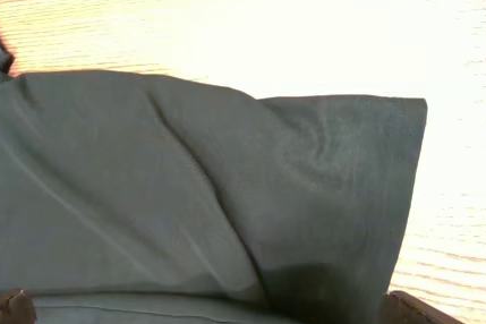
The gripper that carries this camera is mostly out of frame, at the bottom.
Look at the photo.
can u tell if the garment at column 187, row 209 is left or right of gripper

left

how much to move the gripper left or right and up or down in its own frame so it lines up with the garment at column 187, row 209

left by 1.5 cm / down by 7.6 cm

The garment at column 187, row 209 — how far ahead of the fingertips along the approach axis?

18.6 cm

